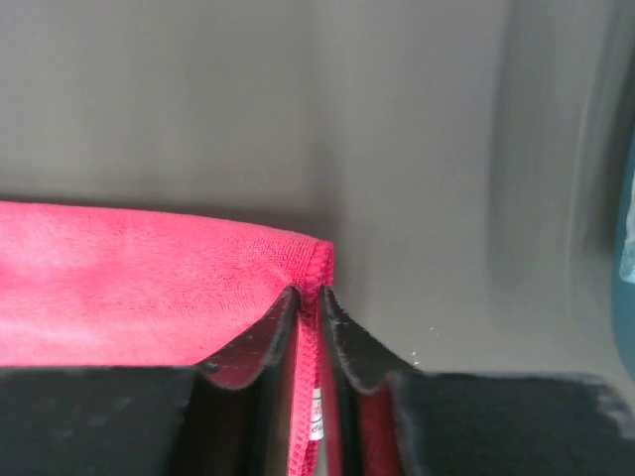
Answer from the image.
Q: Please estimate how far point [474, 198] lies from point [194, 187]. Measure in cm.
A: 12.3 centimeters
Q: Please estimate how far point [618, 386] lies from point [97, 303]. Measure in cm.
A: 24.1 centimeters
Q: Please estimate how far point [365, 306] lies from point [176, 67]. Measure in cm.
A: 13.4 centimeters
